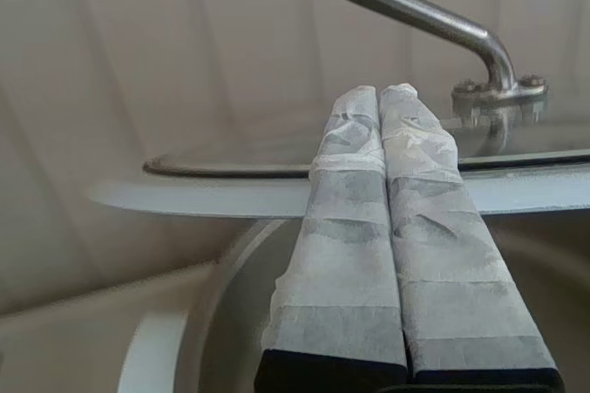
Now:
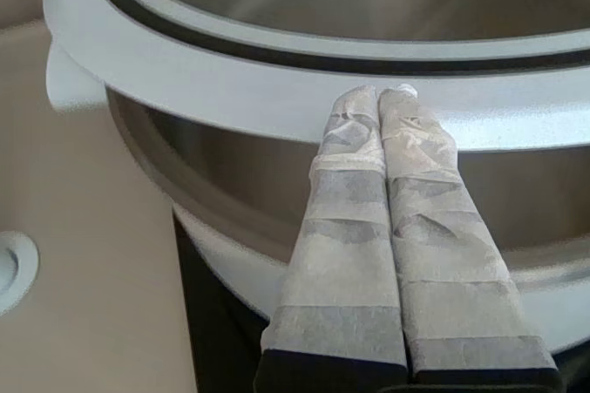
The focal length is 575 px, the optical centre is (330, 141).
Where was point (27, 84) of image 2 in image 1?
[85, 354]
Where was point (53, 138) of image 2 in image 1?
out of view
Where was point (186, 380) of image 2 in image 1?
out of view
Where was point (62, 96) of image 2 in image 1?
out of view
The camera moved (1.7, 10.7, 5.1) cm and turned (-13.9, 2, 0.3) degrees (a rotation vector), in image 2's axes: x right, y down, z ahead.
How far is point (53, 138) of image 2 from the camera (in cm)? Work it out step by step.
Same point in image 1: out of view, so can't triangulate
Estimated depth ≈ 41.3 cm
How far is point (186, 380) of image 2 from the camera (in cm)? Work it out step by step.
Same point in image 1: out of view, so can't triangulate
Estimated depth ≈ 29.2 cm
